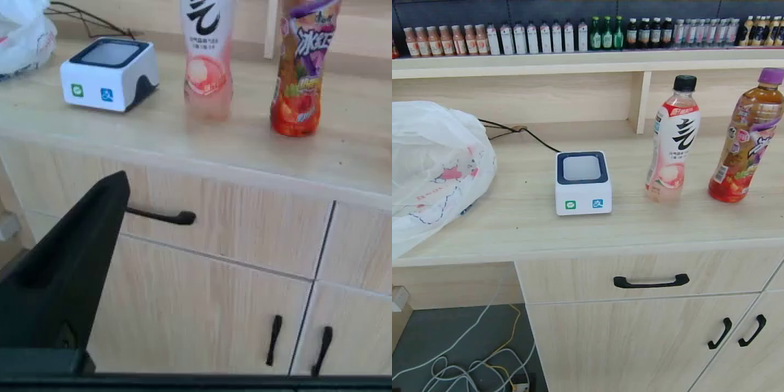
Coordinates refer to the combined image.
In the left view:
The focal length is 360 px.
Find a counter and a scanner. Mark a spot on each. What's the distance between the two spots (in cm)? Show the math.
Counter: pixel (365, 152), depth: about 43.8 cm
Scanner: pixel (109, 74), depth: about 46.6 cm
Offset across the image: about 34.0 cm
Depth offset = 46.6 - 43.8 = 2.8 cm
Distance = sqrt(offset across the image^2 + depth offset^2) = sqrt(34.0^2 + 2.8^2) = 34.1 cm
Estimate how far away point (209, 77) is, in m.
0.45
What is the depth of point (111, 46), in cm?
52.5
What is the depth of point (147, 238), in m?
0.52
